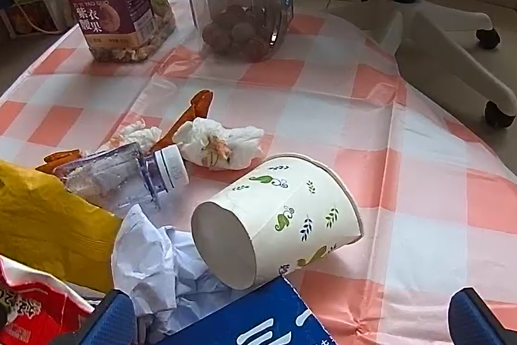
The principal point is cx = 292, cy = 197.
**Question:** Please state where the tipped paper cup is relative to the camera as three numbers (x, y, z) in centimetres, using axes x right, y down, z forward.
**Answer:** (-0.9, 1.9, 20.0)

